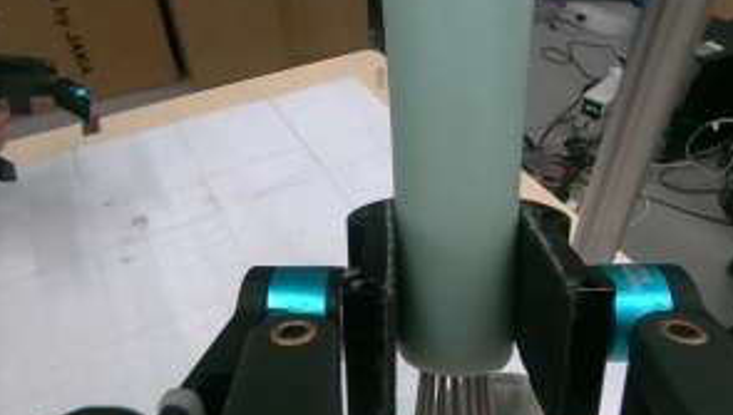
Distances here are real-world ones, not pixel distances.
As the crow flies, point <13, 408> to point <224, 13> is 174.2 centimeters.
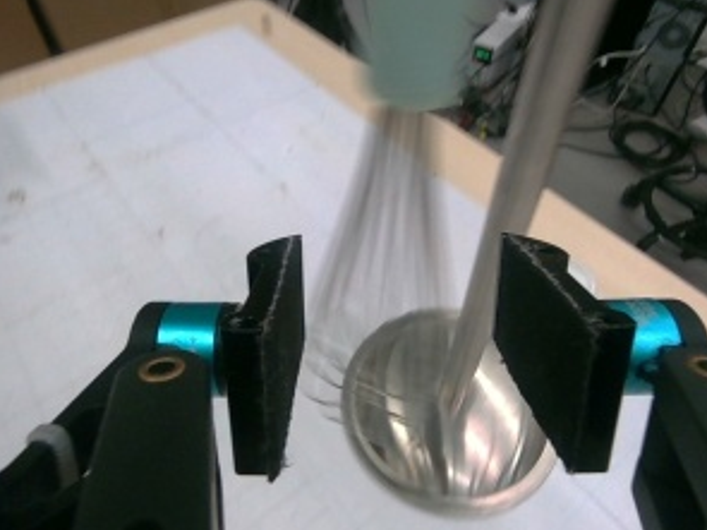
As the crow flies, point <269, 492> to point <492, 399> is 15.2 centimeters.
